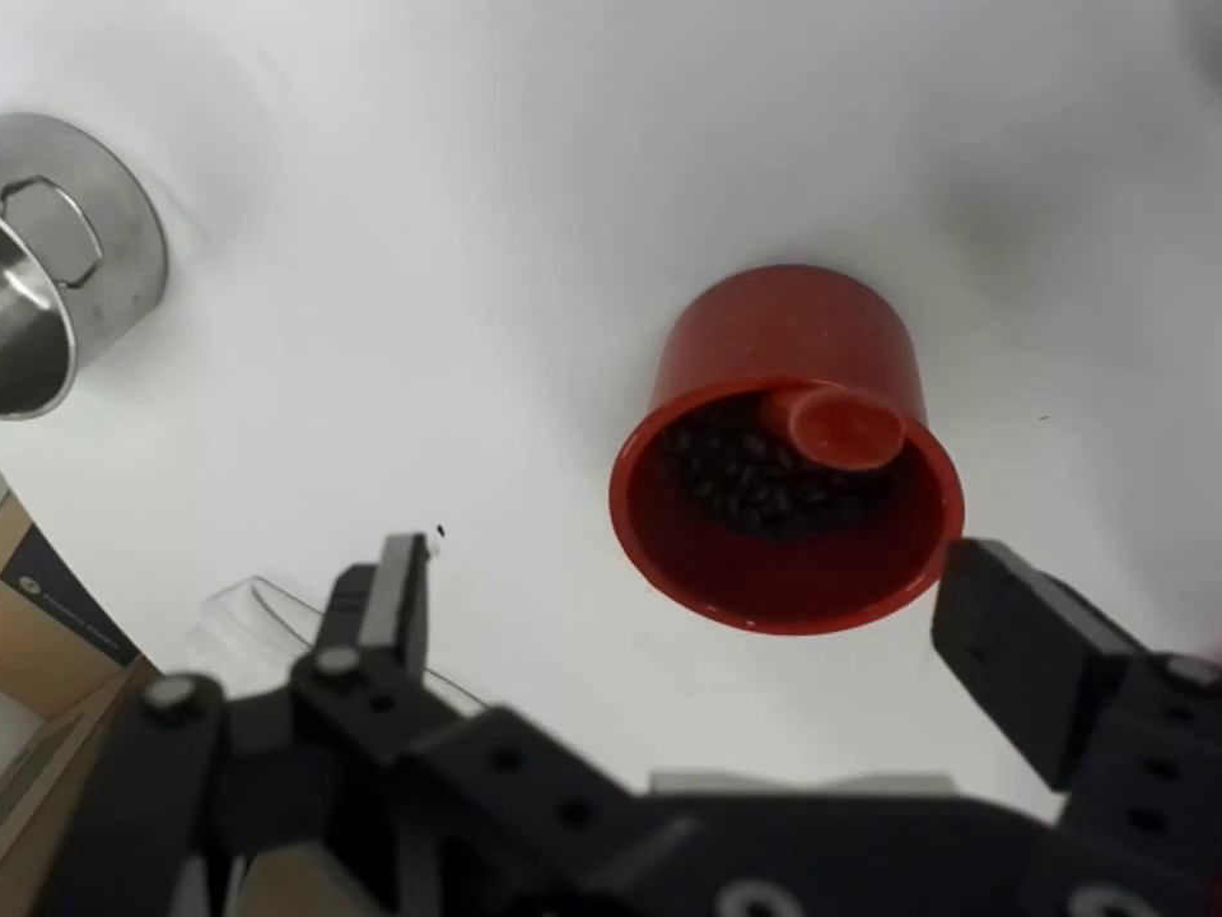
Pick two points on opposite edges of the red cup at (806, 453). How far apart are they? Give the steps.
Actual size: about 11.1 cm
Edge pixels: (732, 626), (875, 293)
Size in the image = sqrt((875 - 732)^2 + (626 - 293)^2) = 362 px
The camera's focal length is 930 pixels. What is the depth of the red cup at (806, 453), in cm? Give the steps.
Distance from the camera = focal length * actual size / size in the image = 930 * 11.1 / 362 = 28.5 cm
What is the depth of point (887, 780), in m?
0.44
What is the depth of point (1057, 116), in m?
0.26
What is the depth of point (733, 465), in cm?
31.1
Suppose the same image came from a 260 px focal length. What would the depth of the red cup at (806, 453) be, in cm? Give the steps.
Distance from the camera = focal length * actual size / size in the image = 260 * 11.1 / 362 = 8.0 cm
